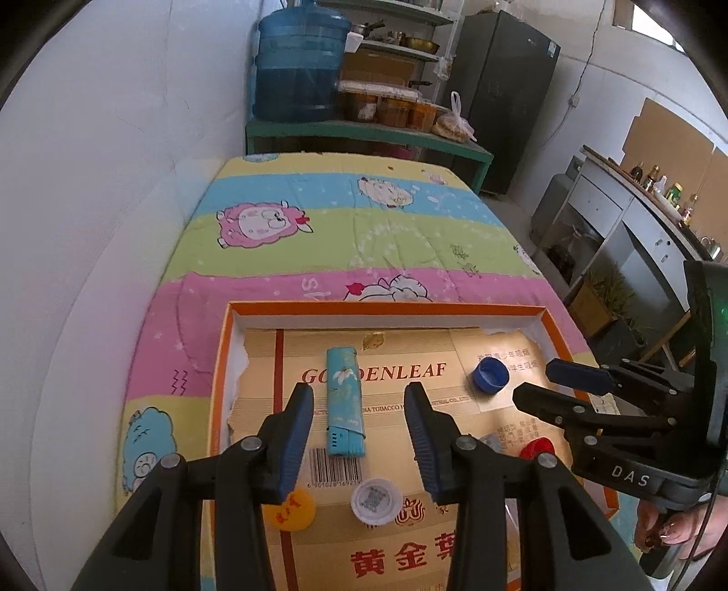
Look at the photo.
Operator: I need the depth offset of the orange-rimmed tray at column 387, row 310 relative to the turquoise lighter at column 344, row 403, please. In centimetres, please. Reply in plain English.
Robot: The distance from the camera to the orange-rimmed tray at column 387, row 310 minus the distance to the turquoise lighter at column 344, row 403 comes out to 4.7 cm.
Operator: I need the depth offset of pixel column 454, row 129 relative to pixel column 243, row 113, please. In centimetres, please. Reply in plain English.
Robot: The distance from the camera to pixel column 454, row 129 minus the distance to pixel column 243, row 113 comes out to 19.5 cm.
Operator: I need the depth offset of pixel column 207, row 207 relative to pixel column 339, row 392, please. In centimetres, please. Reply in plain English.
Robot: The distance from the camera to pixel column 207, row 207 minus the distance to pixel column 339, row 392 comes out to 15.3 cm.
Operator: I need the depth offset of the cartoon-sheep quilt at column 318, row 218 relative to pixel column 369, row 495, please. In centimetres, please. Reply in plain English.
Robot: The distance from the camera to the cartoon-sheep quilt at column 318, row 218 minus the distance to pixel column 369, row 495 comes out to 19.4 cm.
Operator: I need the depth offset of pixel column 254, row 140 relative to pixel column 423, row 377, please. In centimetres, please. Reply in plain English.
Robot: The distance from the camera to pixel column 254, row 140 minus the distance to pixel column 423, row 377 comes out to 44.3 cm.
